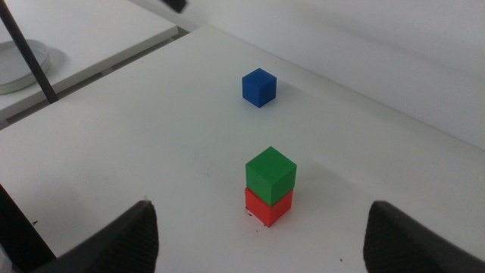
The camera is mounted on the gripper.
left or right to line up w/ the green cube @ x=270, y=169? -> Right for the green cube @ x=270, y=169.
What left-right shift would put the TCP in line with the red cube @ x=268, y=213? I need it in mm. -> It comes to 29 millimetres to the right.
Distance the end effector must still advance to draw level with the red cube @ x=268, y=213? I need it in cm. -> Approx. 31.7 centimetres.
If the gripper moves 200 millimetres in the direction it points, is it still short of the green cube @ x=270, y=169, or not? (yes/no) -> Yes.
